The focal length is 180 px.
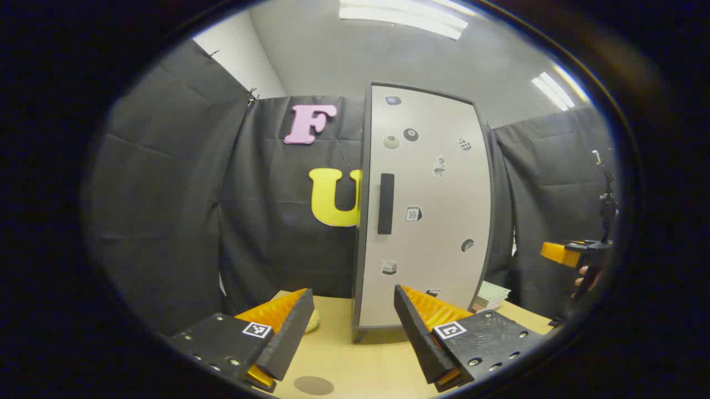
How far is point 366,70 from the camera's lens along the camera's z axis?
1932mm

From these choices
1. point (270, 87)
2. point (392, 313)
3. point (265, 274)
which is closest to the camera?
point (392, 313)

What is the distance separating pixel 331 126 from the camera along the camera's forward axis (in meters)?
0.99

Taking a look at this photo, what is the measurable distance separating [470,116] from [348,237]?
30.66 inches

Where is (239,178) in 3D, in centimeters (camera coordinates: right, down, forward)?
(-63.8, -14.9, 83.2)

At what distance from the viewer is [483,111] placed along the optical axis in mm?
2143

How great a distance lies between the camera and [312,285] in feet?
2.66

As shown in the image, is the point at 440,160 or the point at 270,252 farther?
the point at 270,252

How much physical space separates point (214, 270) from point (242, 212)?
1.351 ft

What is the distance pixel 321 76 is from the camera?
2.08m

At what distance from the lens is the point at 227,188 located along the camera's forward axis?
820 mm

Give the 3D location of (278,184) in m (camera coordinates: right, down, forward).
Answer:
(-0.396, -0.107, 0.862)

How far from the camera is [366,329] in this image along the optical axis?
39.9 cm

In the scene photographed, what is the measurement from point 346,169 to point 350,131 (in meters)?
0.30

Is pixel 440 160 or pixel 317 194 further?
pixel 317 194

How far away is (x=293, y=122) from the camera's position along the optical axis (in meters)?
0.96

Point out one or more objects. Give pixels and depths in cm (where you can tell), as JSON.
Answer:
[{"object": "dark round coaster", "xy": [314, 385]}, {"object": "books", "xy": [491, 293]}, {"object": "tall pale cabinet", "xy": [427, 210], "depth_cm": 41.6}, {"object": "black vertical handle", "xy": [386, 203], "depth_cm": 39.5}]

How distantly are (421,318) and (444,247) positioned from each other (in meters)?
0.39
